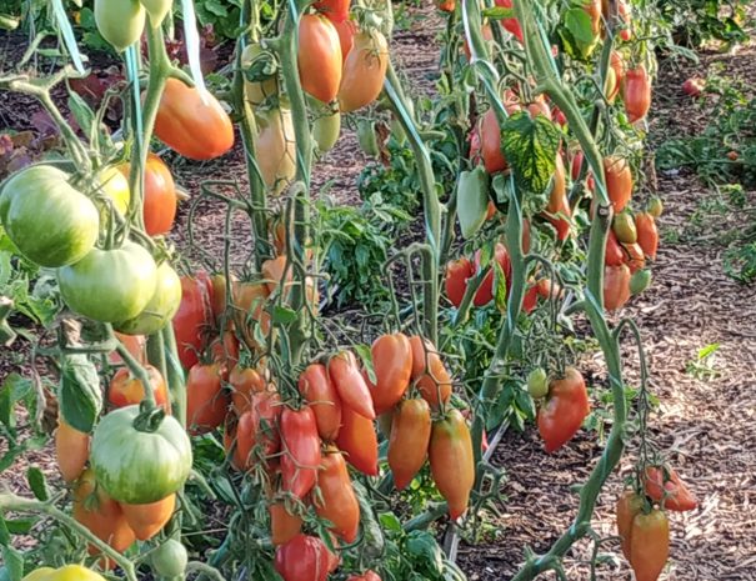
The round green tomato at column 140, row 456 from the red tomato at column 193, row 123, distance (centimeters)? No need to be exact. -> That's roughly 33 cm.
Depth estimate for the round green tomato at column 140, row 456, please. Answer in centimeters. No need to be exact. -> I'd estimate 131 cm.
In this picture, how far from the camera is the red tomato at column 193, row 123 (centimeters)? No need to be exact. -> I'd estimate 150 cm.
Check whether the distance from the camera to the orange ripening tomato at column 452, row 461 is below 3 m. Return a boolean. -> True
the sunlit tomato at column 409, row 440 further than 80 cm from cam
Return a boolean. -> True
